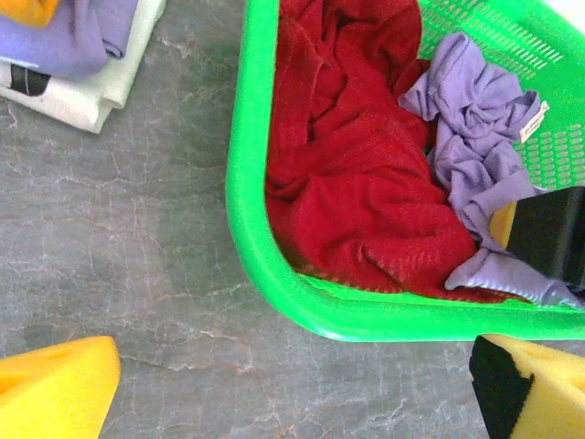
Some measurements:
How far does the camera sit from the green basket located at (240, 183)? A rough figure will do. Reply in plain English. I'd estimate 15 centimeters.
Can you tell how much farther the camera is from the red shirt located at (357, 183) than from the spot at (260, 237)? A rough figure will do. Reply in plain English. It's 8 centimeters deeper.
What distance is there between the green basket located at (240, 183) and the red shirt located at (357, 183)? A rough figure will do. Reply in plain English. Somewhere around 10 centimeters.
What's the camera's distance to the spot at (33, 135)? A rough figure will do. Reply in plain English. The camera is 20 centimeters from the spot at (33, 135).
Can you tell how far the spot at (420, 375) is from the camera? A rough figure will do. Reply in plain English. Looks like 30 centimeters.
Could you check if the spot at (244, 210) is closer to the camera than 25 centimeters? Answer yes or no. Yes
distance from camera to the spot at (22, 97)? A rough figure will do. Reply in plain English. Somewhere near 18 centimeters.
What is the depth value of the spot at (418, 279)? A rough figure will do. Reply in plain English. The depth is 23 centimeters.
